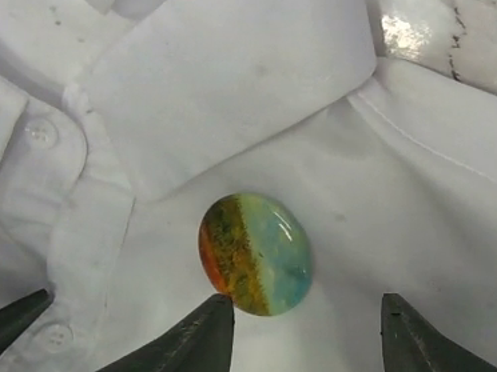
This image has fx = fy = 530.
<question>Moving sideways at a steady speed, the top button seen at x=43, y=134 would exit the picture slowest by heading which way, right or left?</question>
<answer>right</answer>
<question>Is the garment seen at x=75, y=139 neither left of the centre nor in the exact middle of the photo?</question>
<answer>no</answer>
